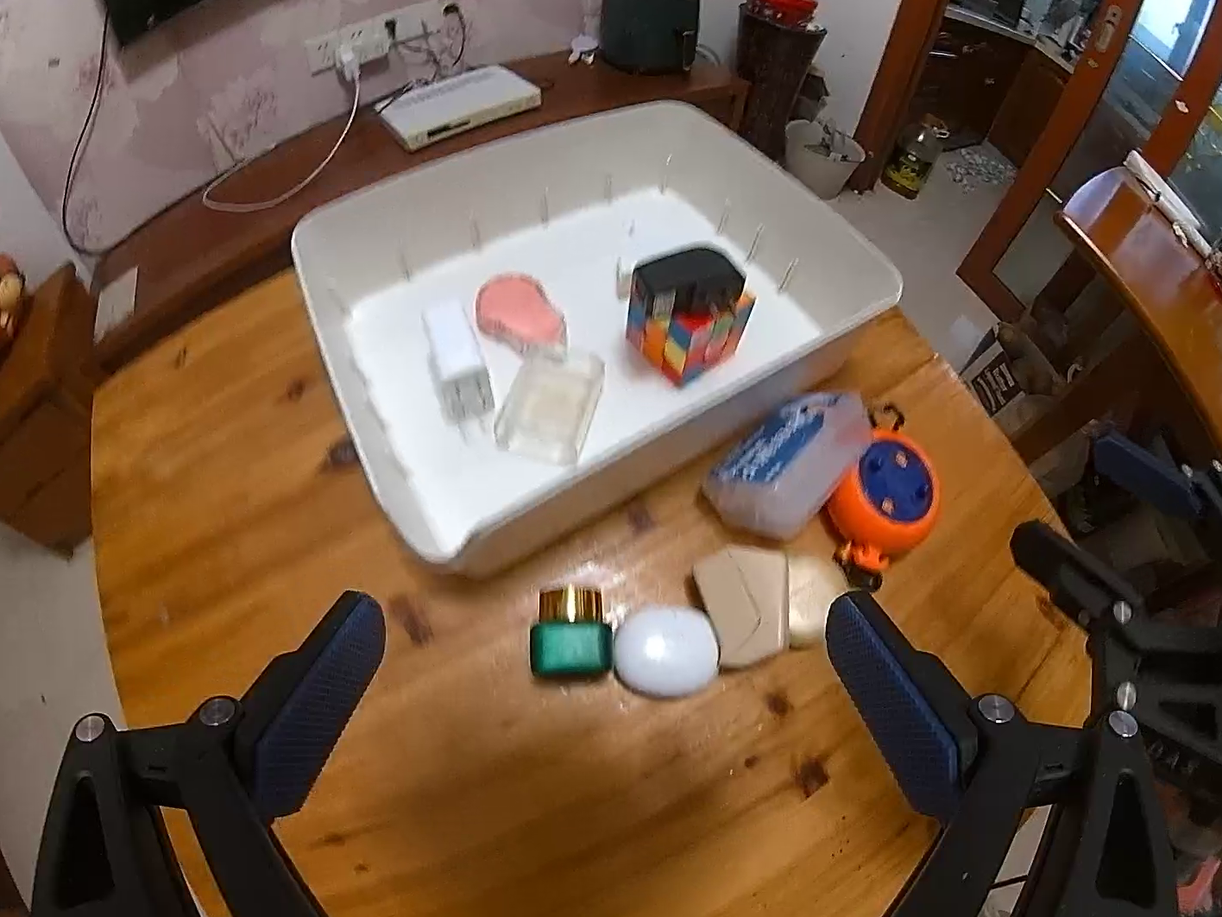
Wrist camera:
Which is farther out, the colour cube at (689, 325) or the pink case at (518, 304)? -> The pink case, by depth.
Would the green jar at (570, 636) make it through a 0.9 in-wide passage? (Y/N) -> N
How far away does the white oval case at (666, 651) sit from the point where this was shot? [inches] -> Estimated at 9.3 in.
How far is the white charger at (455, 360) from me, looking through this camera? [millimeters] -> Estimated at 276 mm.
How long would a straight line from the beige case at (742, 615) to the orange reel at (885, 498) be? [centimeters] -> Estimated: 10.9 cm.
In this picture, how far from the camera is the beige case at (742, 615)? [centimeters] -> 23.6 cm, roughly.
